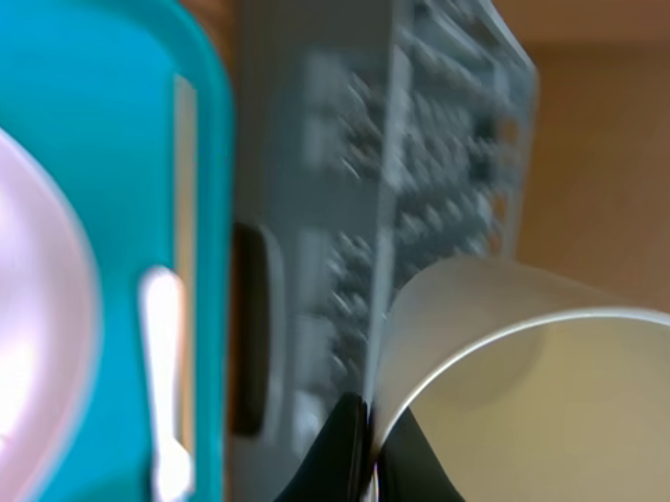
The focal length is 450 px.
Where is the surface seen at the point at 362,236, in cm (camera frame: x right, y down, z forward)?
(1.6, -0.8, 25.7)

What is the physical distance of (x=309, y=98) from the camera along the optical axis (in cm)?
25.4

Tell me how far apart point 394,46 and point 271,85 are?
75mm

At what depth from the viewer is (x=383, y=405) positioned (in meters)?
0.08

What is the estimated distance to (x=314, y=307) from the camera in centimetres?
28.2

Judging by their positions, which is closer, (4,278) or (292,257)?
(4,278)

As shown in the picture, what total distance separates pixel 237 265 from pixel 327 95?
0.392 ft

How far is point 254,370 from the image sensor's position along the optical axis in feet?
1.03

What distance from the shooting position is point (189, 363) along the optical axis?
0.26 meters

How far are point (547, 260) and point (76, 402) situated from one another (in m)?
0.92

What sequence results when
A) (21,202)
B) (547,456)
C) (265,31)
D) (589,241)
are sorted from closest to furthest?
1. (547,456)
2. (21,202)
3. (265,31)
4. (589,241)

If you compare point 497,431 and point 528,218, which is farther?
point 528,218

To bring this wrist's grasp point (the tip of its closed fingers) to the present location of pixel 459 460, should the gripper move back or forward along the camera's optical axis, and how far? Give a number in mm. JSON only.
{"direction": "forward", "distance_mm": 31}

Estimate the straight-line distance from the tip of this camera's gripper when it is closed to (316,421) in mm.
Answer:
221

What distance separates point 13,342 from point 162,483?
0.12 m

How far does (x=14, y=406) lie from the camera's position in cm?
18.5

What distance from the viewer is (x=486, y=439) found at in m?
0.13

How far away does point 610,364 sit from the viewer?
112mm

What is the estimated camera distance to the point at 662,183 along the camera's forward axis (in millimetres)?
803

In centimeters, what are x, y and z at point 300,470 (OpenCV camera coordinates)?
(-0.5, 3.0, 6.3)

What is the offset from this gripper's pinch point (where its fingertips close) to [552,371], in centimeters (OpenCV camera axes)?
(5.6, 0.1, 3.1)

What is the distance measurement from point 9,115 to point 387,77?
0.529ft

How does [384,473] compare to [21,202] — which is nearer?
[384,473]

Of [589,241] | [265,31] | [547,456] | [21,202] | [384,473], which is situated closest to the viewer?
[384,473]

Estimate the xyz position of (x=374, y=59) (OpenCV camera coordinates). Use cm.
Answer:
(2.1, -9.9, 23.3)

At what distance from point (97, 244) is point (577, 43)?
0.90 metres

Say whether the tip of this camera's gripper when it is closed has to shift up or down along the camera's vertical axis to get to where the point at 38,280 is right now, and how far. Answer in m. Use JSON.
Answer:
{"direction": "up", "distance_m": 0.022}
